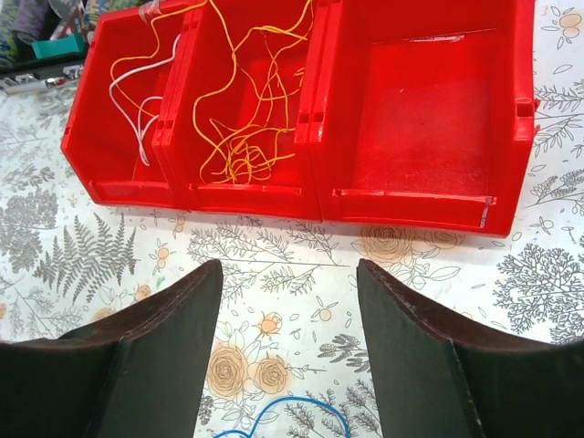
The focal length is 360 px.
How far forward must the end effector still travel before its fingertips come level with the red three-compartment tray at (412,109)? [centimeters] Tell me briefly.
About 17.0 cm, forward only.

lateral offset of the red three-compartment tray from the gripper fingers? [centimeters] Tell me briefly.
9.6 cm right, approximately.

